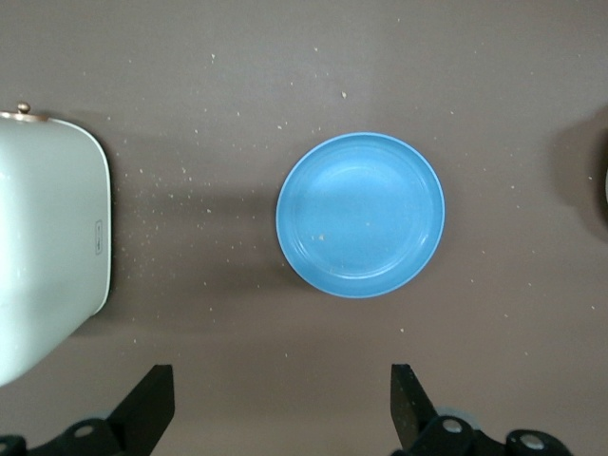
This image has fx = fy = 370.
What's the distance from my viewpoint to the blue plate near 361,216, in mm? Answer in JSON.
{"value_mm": 446}
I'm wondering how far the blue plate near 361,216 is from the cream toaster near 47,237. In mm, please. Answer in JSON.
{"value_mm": 317}
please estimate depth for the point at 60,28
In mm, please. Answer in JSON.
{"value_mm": 378}
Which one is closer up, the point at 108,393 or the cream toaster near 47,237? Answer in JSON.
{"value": "cream toaster near 47,237"}
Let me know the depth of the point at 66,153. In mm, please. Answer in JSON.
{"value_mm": 334}
